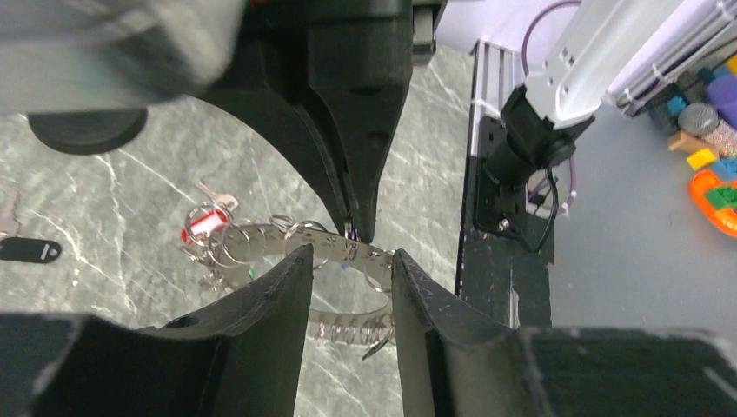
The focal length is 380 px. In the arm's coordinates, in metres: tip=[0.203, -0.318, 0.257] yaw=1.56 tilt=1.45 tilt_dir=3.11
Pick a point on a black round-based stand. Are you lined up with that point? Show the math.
Black round-based stand: pixel (93, 132)
Going straight down, the gripper lands at: (304, 363)
Error right in the image: about -0.247 m
Error up in the image: about 0.210 m
Image right, in the arm's axes = (cos(yaw), sin(yaw)) = (cos(1.56), sin(1.56)) = (0.011, 1.000)
Image up, in the arm's axes = (-sin(yaw), cos(yaw)) = (-1.000, 0.011)
Move = error right * image right + error up * image up = -0.247 * (0.011, 1.000) + 0.210 * (-1.000, 0.011) = (-0.213, -0.245) m
New position = tip + move = (0.203, -0.318) + (-0.213, -0.245) = (-0.010, -0.563) m
Length of the move = sqrt((-0.213)^2 + (-0.245)^2) = 0.325 m
Lined up (within 0.02 m)? 0.325 >= 0.02, so no
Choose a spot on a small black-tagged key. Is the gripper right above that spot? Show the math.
Small black-tagged key: pixel (22, 249)
Going straight down, the gripper lands at: (304, 363)
Error right in the image: about -0.262 m
Error up in the image: about 0.078 m
Image right, in the arm's axes = (cos(yaw), sin(yaw)) = (cos(1.56), sin(1.56)) = (0.011, 1.000)
Image up, in the arm's axes = (-sin(yaw), cos(yaw)) = (-1.000, 0.011)
Move = error right * image right + error up * image up = -0.262 * (0.011, 1.000) + 0.078 * (-1.000, 0.011) = (-0.081, -0.261) m
New position = tip + move = (0.203, -0.318) + (-0.081, -0.261) = (0.122, -0.579) m
Length of the move = sqrt((-0.081)^2 + (-0.261)^2) = 0.273 m
Lined up (within 0.02 m)? 0.273 >= 0.02, so no
